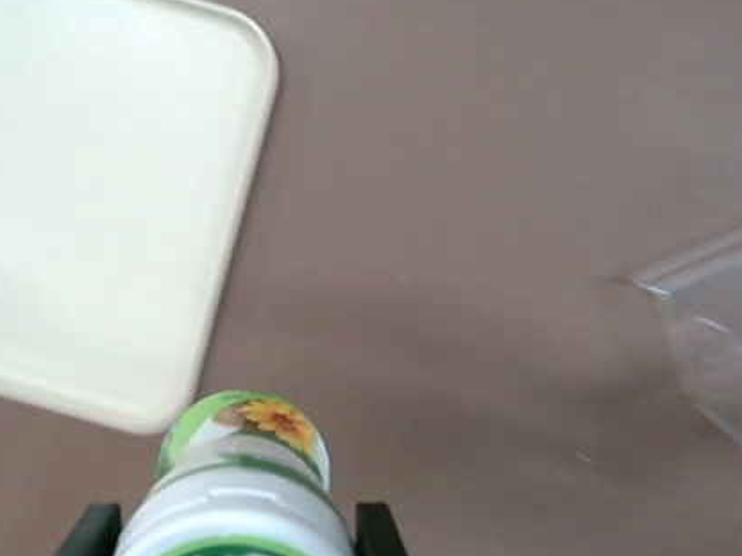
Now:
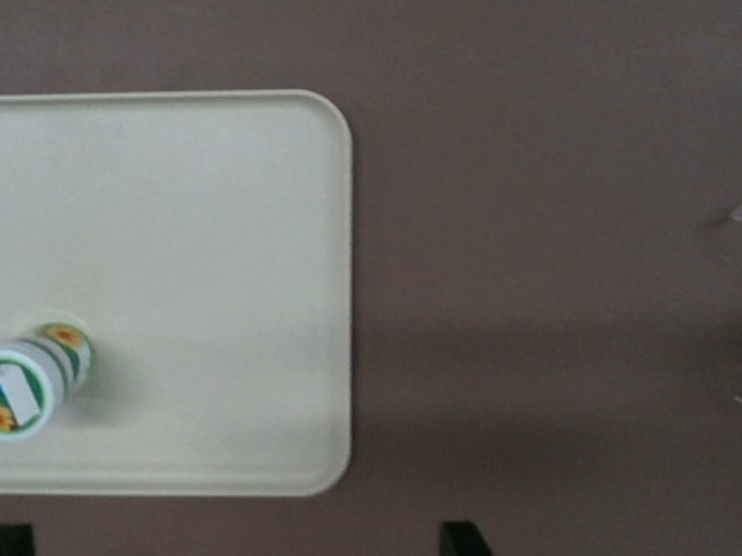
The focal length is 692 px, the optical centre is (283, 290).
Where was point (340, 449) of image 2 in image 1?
[178, 391]
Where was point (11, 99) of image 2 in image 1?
out of view
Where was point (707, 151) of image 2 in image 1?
[631, 205]
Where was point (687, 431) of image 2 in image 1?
[524, 473]
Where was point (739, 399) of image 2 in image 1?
[583, 457]
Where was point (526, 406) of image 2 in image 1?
[377, 405]
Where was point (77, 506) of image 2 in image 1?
out of view
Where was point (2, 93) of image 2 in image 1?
out of view
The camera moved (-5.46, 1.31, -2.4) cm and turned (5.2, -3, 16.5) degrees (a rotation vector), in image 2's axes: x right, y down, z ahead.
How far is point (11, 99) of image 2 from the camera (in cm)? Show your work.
In image 1: out of view, so can't triangulate
Depth ≈ 43.9 cm
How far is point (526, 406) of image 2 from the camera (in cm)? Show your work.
In image 1: (377, 405)
Lens distortion: small
Corrected for the turn = (377, 405) rotated by (-5.2, 3, -16.5) degrees = (455, 433)
Disparity in x = 455 - 526 = -71 px
Pixels from centre = 455 - 283 = 172 px
Depth = (focal length * move right - pixels from centre * move ahead) / disparity = (692 * (-5.46) - 172 * (-2.4)) / (-71) = (-3778.32 - (-412.8)) / (-71) = -3365.52 / (-71) = 47.4 cm
